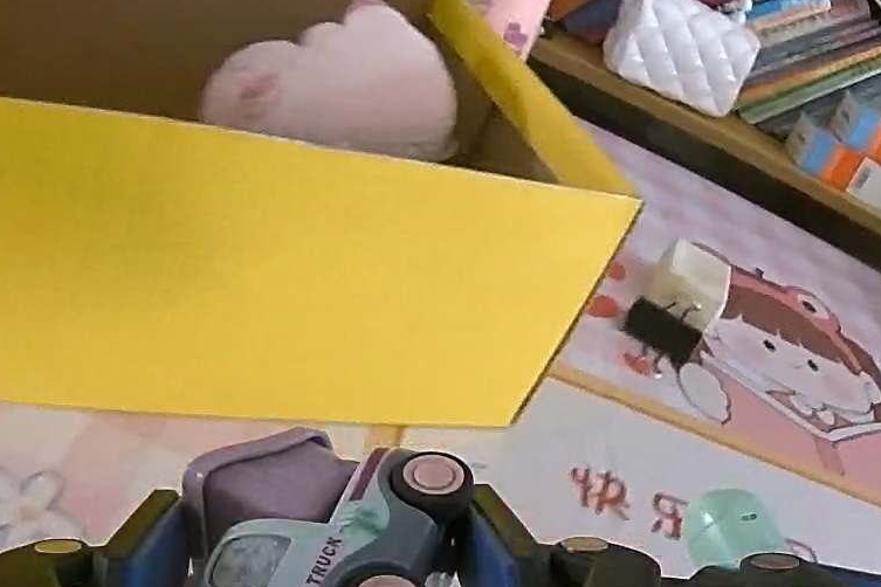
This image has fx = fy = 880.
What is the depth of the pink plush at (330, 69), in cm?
37.8
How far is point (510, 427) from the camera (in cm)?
36.2
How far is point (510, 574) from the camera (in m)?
0.10
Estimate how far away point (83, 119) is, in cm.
22.5
